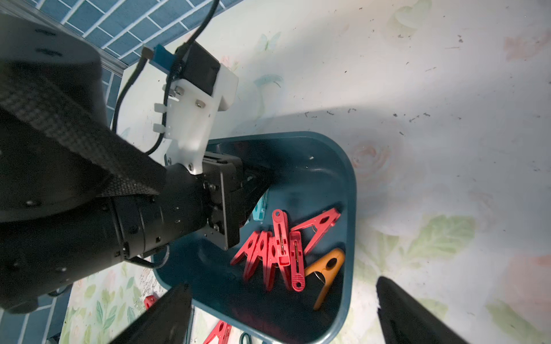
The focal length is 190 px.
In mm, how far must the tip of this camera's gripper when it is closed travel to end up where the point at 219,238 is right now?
71

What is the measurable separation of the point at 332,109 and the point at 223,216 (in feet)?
0.587

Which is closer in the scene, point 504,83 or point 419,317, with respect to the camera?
point 419,317

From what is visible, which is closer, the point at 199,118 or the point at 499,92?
the point at 199,118

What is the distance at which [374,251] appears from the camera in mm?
187

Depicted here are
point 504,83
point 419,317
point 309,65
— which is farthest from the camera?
point 309,65

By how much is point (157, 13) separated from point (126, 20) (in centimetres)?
9.1

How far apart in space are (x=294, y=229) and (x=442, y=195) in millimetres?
143

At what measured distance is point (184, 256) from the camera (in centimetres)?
27.1

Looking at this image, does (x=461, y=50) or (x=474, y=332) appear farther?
(x=461, y=50)

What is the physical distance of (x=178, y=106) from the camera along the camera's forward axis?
145 mm

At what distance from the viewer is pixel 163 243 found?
4.92 inches

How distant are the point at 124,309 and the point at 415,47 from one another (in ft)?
1.918

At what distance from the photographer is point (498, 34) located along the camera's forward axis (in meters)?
0.175

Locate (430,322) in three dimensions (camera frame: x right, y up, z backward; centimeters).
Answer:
(4.9, -4.3, -6.2)

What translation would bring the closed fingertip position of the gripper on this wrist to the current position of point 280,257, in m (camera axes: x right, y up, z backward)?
(0.002, -0.032, -0.122)

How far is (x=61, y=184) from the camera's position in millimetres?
81

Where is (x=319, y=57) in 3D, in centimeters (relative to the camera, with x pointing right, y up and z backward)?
(5.6, 15.3, -26.2)

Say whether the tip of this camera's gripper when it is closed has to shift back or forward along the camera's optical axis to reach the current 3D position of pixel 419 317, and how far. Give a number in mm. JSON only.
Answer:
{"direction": "back", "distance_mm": 31}

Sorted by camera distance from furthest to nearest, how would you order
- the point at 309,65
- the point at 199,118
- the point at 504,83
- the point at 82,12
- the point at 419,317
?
1. the point at 82,12
2. the point at 309,65
3. the point at 504,83
4. the point at 199,118
5. the point at 419,317

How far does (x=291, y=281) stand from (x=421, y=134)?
0.634ft

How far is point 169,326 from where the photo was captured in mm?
81

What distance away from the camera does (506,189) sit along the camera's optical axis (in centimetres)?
15.3

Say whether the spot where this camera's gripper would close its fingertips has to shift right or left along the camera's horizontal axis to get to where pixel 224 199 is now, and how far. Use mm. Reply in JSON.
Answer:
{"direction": "left", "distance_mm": 39}

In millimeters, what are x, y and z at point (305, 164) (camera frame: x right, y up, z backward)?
(33, 16, -231)

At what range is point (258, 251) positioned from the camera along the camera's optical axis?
0.763 ft

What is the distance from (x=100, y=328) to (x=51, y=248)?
46.2 centimetres
